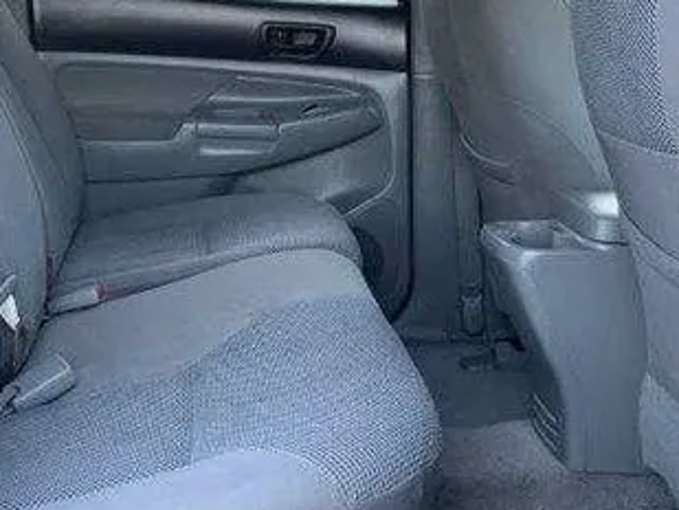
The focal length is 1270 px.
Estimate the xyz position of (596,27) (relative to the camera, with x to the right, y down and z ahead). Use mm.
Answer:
(275, -244, 1354)

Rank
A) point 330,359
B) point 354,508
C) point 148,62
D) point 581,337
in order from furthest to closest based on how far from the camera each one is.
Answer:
point 148,62 > point 581,337 > point 330,359 > point 354,508

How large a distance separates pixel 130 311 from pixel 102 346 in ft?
0.47

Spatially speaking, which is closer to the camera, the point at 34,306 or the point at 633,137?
the point at 633,137

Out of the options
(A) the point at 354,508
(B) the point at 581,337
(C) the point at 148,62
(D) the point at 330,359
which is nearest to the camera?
(A) the point at 354,508

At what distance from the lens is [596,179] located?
1910mm

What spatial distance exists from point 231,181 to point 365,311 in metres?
1.10

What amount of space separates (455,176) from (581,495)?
1043 mm

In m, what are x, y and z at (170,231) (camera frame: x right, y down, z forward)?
(-0.32, -0.04, 2.37)

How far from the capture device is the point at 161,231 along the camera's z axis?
93.9 inches

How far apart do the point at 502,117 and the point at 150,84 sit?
3.04 feet

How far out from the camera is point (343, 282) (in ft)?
6.24

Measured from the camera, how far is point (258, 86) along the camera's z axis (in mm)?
2778

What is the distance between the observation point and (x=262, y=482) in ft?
4.03

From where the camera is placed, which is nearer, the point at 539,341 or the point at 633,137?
the point at 633,137

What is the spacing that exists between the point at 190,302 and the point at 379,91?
978mm

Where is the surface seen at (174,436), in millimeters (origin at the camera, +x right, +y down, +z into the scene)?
(-180, 197, 1386)

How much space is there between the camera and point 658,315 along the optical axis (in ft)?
4.63

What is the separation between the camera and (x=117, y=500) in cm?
122

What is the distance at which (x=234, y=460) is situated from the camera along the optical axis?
4.17ft

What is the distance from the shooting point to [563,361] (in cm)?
183

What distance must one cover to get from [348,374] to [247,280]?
52 centimetres
